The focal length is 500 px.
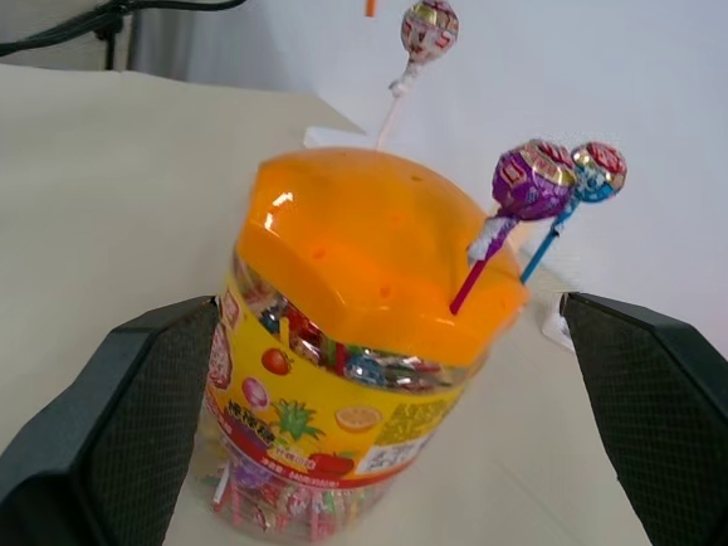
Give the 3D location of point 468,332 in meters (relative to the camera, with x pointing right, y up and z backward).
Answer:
(0.041, -0.023, -0.195)

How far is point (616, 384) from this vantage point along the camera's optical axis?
8.2 cm

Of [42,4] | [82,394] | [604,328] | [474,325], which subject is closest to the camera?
[82,394]

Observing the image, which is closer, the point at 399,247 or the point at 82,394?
the point at 82,394

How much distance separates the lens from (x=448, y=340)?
0.20 metres

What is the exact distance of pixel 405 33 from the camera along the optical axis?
239 millimetres

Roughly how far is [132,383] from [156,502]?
0.065 ft

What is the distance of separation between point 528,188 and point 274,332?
11.7 cm

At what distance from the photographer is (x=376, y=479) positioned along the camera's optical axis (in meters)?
0.25

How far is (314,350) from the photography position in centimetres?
20.3

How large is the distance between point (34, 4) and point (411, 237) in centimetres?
108.8

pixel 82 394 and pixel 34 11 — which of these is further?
pixel 34 11

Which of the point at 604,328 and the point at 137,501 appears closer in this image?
the point at 137,501

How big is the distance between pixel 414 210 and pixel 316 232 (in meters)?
0.04

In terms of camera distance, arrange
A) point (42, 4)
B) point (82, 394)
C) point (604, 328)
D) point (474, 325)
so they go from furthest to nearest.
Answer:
point (42, 4) → point (474, 325) → point (604, 328) → point (82, 394)

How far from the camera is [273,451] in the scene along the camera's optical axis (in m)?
0.24

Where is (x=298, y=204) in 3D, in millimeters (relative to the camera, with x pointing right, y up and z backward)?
(-27, 29, -208)

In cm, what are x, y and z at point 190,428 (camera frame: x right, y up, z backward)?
(-3.0, -2.7, -8.6)

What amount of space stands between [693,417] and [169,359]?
75 mm

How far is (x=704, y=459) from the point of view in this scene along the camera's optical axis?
0.06 m

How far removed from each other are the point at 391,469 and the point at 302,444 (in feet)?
0.17

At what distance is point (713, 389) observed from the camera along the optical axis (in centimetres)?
6.4

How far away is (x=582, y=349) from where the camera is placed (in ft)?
0.31
